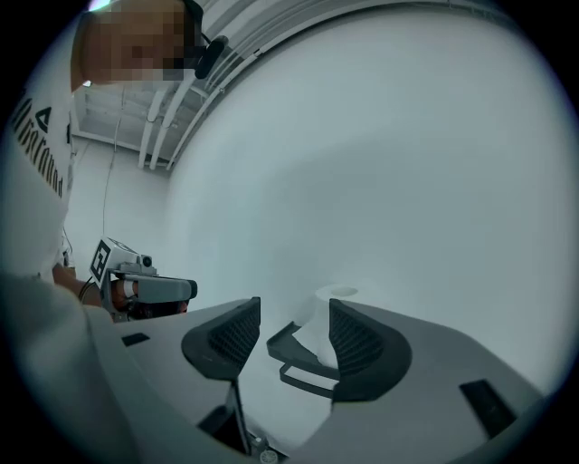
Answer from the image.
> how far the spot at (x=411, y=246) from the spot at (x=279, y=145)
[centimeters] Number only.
40.9
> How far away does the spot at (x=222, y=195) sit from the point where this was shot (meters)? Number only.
0.513
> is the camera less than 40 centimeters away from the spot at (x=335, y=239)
yes
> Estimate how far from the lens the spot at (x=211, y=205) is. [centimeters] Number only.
56.1
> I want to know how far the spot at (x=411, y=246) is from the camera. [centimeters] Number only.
18.2
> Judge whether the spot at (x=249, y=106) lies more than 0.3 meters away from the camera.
yes
